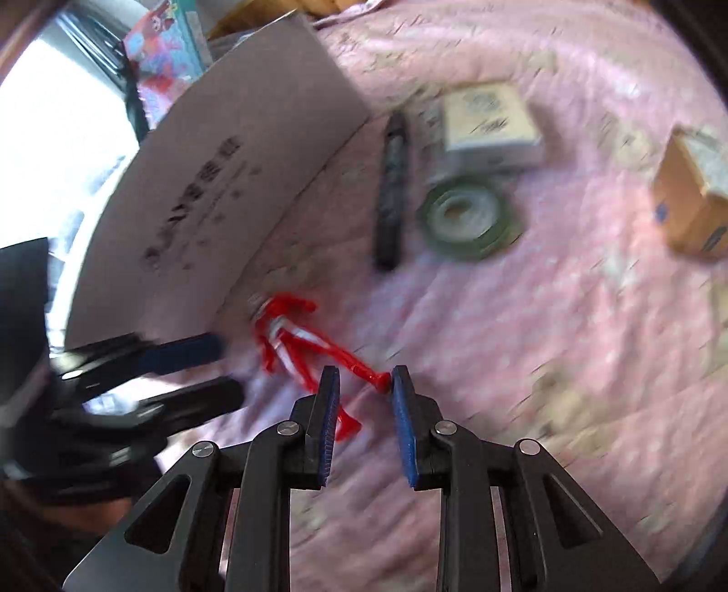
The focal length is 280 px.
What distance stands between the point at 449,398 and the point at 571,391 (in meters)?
0.052

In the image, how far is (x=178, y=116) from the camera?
0.398 feet

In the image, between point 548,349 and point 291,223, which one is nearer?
point 548,349

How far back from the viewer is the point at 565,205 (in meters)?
0.104

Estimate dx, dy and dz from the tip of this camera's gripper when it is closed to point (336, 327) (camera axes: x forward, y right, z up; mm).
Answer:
(18, -14, 23)

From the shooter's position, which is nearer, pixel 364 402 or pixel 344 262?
pixel 364 402

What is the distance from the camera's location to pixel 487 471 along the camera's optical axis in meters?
0.058

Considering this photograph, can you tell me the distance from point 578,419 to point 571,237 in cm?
7.9

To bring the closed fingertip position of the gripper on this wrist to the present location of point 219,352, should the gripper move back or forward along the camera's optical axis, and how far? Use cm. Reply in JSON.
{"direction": "forward", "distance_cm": 3.5}

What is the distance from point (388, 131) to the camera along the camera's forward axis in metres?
0.172

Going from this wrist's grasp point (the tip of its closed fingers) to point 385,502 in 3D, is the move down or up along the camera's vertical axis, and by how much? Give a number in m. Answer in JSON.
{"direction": "down", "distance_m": 0.054}

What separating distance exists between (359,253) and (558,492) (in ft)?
0.470

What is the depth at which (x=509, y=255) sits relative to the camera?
11.3 cm

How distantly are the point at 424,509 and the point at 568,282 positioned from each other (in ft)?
0.380

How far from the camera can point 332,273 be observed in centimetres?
16.0

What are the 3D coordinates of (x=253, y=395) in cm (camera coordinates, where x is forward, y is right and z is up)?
(16.1, -6.8, -5.9)

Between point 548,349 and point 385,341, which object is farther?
point 385,341

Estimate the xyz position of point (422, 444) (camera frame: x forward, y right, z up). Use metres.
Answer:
(0.074, 0.018, -0.042)

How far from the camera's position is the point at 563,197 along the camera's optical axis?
106 millimetres

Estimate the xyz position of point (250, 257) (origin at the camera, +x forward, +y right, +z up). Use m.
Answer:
(0.217, -0.091, 0.037)

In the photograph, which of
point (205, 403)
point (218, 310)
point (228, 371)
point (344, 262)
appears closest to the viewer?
point (205, 403)

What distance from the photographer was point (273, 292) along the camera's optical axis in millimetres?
181

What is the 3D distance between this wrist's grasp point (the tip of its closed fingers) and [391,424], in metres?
0.026

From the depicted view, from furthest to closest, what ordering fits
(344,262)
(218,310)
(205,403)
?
(218,310)
(344,262)
(205,403)

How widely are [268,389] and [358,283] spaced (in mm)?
83

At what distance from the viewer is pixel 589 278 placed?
0.091m
